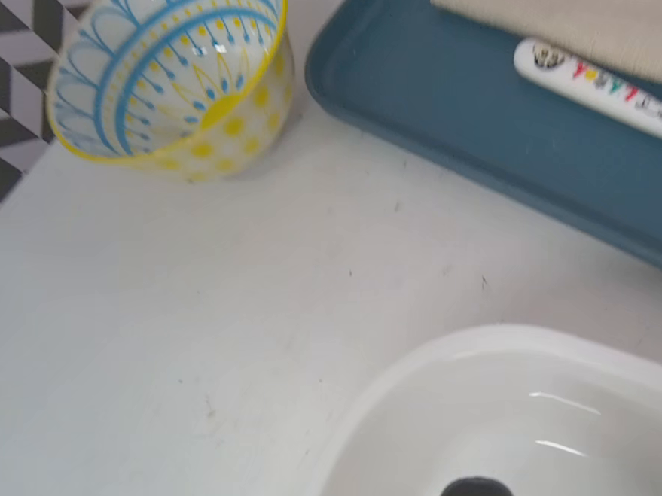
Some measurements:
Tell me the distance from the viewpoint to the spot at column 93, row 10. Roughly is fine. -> 13 in
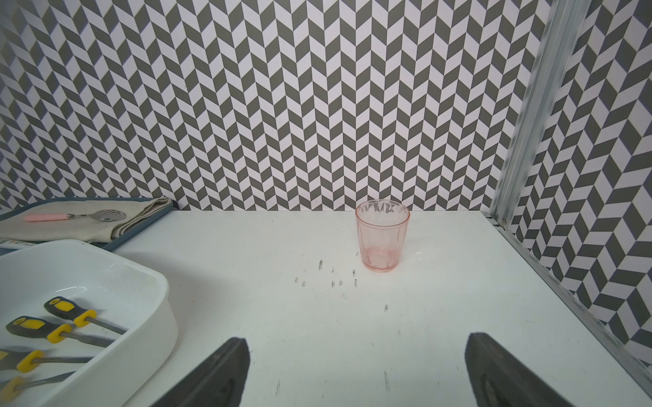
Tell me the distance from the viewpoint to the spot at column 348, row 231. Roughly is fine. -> 16 in
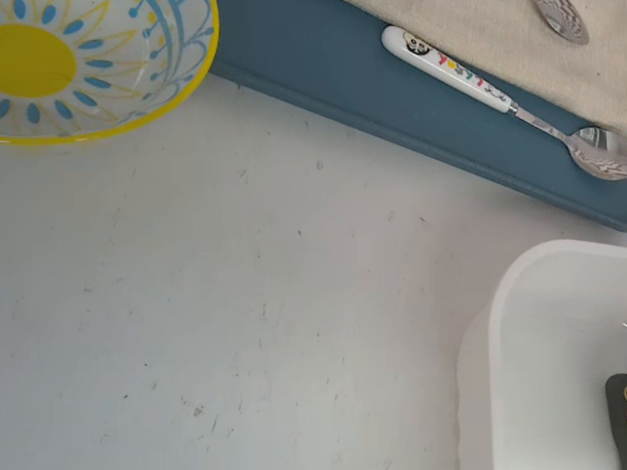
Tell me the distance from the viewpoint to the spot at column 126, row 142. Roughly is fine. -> 12 in
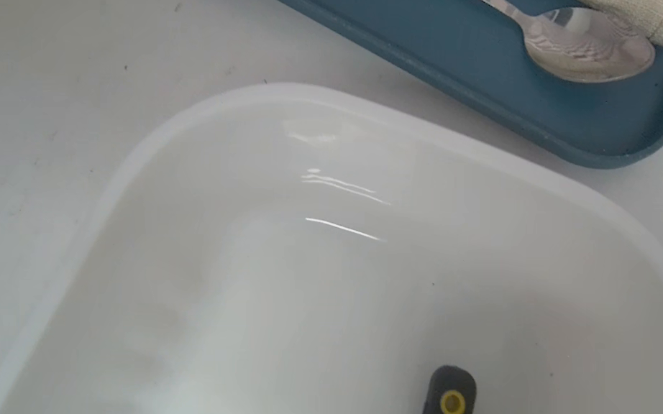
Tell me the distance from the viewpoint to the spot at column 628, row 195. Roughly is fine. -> 8 in
